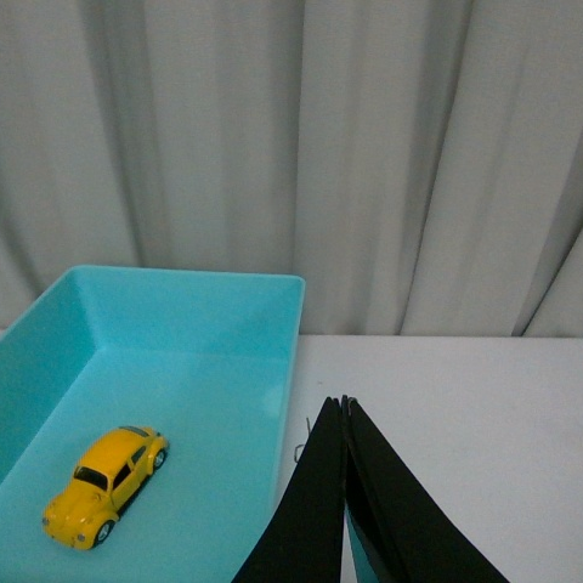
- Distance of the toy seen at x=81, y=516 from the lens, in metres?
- approximately 0.331 metres
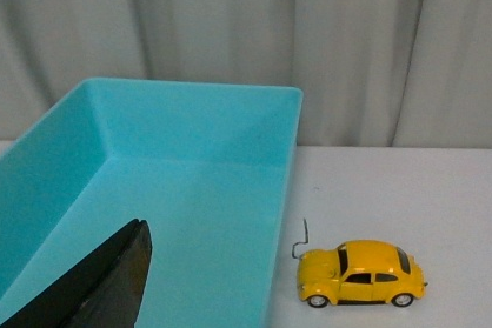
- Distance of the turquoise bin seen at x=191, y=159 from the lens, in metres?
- approximately 0.548 metres
